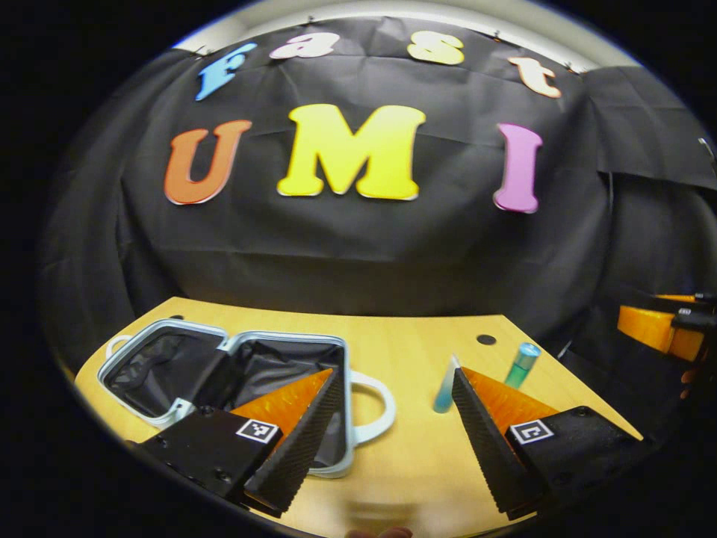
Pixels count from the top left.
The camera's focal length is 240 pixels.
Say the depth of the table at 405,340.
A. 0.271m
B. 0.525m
B. 0.525m
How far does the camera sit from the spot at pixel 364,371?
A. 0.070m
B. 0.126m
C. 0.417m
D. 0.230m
C. 0.417m
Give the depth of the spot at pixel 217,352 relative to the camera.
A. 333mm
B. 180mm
A. 333mm
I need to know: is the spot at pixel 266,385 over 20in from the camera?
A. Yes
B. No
B. No
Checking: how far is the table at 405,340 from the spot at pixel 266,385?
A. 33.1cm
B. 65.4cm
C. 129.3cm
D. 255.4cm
A. 33.1cm
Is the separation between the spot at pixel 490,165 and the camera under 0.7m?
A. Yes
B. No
A. Yes
